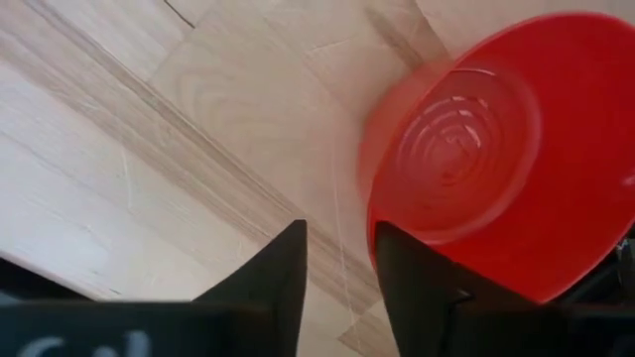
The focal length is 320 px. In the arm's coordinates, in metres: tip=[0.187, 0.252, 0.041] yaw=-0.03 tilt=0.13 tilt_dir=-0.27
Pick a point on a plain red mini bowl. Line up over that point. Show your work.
Plain red mini bowl: pixel (497, 150)
Spot straight below the gripper: (331, 187)
Offset right in the image ~ 0.082 m
Offset up in the image ~ 0.013 m
Image right, in the arm's axes = (cos(yaw), sin(yaw)) = (cos(-0.03), sin(-0.03)) = (1.000, -0.030)
Image up, in the arm's axes = (-sin(yaw), cos(yaw)) = (0.030, 1.000)
Move = offset right * image right + offset up * image up = 0.082 * (1.000, -0.030) + 0.013 * (0.030, 1.000) = (0.082, 0.011) m
New position = tip + move = (0.187, 0.252) + (0.082, 0.011) = (0.269, 0.263) m
Distance to move = sqrt(0.082**2 + 0.011**2) = 0.083 m
Lined up before the move (within 0.02 m)? 0.083 >= 0.02, so no
